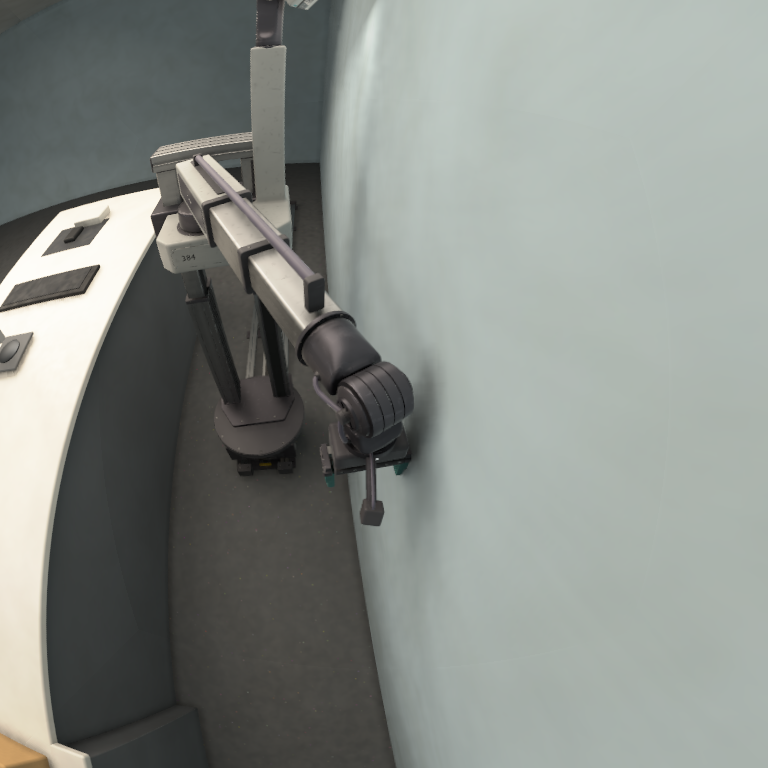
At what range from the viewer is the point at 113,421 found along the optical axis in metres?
1.065

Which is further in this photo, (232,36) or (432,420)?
(232,36)

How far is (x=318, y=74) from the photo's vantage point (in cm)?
316.6

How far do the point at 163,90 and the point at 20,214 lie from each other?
3.212 metres

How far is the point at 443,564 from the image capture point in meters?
0.378

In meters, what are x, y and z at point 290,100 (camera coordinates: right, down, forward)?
(-1.139, -3.454, 3.380)

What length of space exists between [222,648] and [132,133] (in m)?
5.422

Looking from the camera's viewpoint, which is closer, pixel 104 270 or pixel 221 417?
pixel 104 270

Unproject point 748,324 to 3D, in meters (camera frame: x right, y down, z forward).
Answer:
(0.113, -0.019, 0.071)

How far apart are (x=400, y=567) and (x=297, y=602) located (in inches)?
40.17

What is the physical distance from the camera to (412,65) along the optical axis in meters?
0.344

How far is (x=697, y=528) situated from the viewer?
3.54 inches

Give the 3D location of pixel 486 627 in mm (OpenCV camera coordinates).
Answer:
(91, 216, 263)

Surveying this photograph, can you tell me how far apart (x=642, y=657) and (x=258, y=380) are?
5.764ft

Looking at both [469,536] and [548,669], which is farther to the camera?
[469,536]

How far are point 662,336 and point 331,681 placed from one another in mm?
1653

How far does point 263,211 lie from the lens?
2.709 ft

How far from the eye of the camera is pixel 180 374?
182.2 centimetres

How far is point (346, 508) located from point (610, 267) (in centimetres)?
165.0

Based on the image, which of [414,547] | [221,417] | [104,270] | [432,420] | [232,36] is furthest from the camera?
[232,36]

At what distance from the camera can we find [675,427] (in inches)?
4.12

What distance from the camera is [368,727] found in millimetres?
1023

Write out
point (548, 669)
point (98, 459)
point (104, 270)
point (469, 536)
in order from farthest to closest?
1. point (104, 270)
2. point (98, 459)
3. point (469, 536)
4. point (548, 669)
